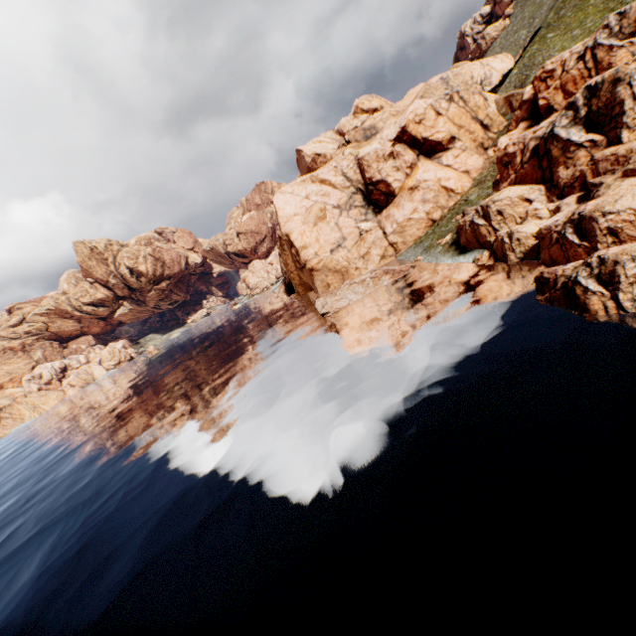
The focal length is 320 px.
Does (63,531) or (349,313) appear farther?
(349,313)

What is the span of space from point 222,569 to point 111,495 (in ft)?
49.9

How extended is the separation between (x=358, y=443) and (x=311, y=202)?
53.0 metres

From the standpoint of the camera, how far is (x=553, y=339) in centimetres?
1448

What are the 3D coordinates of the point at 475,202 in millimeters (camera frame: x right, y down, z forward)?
(20354, -14961, 41094)

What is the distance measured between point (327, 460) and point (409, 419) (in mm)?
4155

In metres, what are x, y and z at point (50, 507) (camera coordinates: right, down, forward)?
(-21.50, 15.20, 25.53)

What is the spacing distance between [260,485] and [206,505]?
3.20 metres

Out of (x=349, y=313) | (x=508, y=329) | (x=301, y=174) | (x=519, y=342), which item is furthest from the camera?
(x=301, y=174)

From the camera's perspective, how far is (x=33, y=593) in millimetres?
16062

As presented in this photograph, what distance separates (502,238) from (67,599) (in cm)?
3443

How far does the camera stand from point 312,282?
55406 millimetres

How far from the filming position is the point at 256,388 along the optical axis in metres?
27.5

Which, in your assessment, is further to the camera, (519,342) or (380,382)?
(380,382)

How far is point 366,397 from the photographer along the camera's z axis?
1766 centimetres

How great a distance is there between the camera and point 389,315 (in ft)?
91.5

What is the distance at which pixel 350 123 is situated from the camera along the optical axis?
75.4 meters

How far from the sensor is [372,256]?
51688 mm

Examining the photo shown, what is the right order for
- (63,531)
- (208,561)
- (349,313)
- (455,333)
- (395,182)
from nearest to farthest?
1. (208,561)
2. (455,333)
3. (63,531)
4. (349,313)
5. (395,182)

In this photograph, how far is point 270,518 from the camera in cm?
1292

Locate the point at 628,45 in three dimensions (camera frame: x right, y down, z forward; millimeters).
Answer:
(35278, -30988, 36125)

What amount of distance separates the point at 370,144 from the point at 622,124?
46.8m
